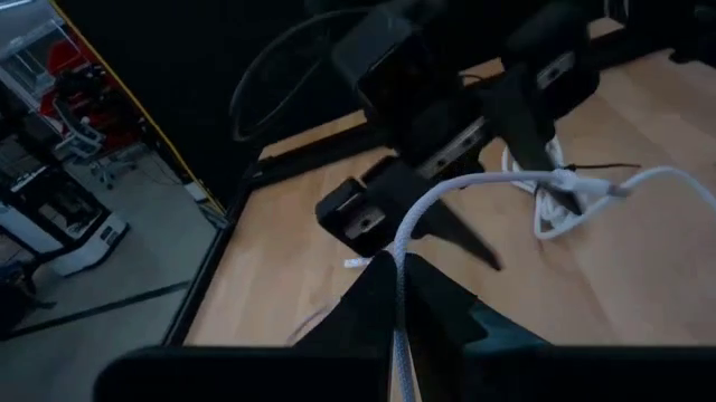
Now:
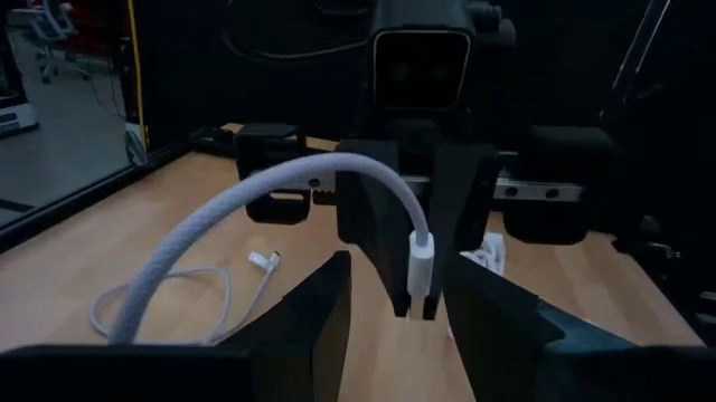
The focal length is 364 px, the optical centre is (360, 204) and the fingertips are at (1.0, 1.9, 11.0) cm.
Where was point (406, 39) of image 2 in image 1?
[376, 71]
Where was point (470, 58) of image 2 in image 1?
[424, 45]
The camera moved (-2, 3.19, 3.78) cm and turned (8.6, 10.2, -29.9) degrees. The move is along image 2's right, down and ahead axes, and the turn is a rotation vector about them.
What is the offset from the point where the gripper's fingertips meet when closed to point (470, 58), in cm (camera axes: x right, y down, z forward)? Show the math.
In image 1: (424, 45)
Lens distortion: small
Corrected for the turn = (424, 45) rotated by (-8.6, -10.2, 29.9) degrees = (412, 140)
Shift in y = 140 - 58 = 82 px
Pixels from centre = 140 - 204 = -64 px
Depth = (focal length * move down - pixels from centre * move ahead) / shift = (364 * 3.19 - (-64) * 3.78) / 82 = (1161.16 - (-241.92)) / 82 = 1403.08 / 82 = 17.1 cm
Right of the camera = (x - centre x) * depth / focal length = (470 - 360) * 17.1 / 364 = 5.2 cm
Down from the camera = (y - centre y) * depth / focal length = (58 - 204) * 17.1 / 364 = -6.9 cm
Offset = (right, down, depth) - fingertips = (5.2, -6.9, 17.1) - (1.0, 1.9, 11.0) = (4.2, -8.8, 6.1) cm
If I closed now, would that point be between the fingertips? no
